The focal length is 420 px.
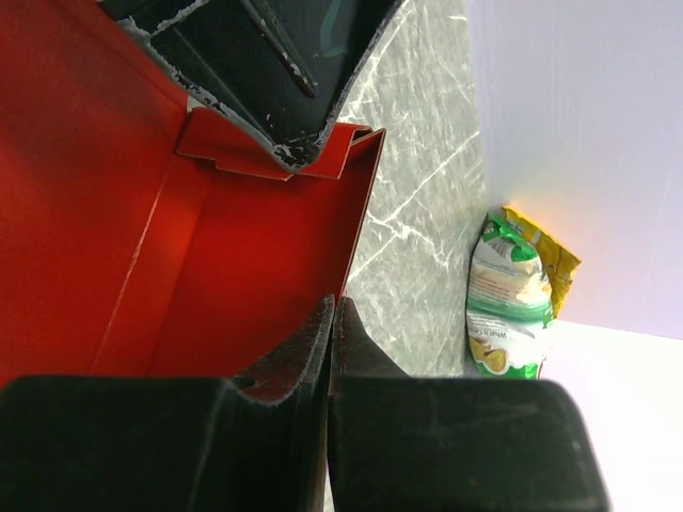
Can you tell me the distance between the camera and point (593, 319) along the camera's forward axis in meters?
0.721

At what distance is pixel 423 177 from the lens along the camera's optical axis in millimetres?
431

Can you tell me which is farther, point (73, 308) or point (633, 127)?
point (633, 127)

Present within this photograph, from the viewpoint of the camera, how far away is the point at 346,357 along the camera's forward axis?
0.089 meters

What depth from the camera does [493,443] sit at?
3.0 centimetres

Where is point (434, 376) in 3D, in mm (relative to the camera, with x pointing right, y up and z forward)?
(107, -153, 524)

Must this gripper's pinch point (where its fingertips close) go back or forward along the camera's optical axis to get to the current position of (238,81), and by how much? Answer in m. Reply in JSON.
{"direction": "back", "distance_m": 0.035}

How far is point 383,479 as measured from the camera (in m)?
0.029

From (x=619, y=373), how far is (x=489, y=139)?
1.371 feet

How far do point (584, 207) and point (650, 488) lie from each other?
378 mm

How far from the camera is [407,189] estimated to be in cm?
39.8

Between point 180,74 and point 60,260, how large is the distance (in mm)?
84

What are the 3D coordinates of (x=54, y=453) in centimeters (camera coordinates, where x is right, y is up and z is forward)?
(-2.1, -1.5, 3.0)

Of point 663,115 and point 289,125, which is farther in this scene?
point 663,115

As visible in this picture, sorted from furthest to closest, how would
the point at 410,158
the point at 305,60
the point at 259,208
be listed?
the point at 410,158 > the point at 259,208 > the point at 305,60

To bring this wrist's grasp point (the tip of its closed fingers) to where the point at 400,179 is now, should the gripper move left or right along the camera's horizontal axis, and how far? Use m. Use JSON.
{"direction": "right", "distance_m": 0.052}

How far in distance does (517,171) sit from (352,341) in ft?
1.972

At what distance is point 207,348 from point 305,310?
43 millimetres

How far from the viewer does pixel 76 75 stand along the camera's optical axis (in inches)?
5.46

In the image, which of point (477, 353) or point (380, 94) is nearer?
point (380, 94)

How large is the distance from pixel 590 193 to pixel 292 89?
1.949ft

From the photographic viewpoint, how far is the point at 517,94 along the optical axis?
55.2 cm

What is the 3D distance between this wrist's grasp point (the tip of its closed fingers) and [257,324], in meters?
0.034

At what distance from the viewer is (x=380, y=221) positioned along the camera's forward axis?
357 millimetres

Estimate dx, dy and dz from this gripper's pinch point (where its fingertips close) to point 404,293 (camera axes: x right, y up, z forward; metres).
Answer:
(0.060, -0.021, 0.267)

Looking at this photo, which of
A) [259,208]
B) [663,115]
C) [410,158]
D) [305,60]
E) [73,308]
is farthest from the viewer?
[663,115]

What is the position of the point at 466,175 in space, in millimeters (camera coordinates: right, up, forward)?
(156, 104, 558)
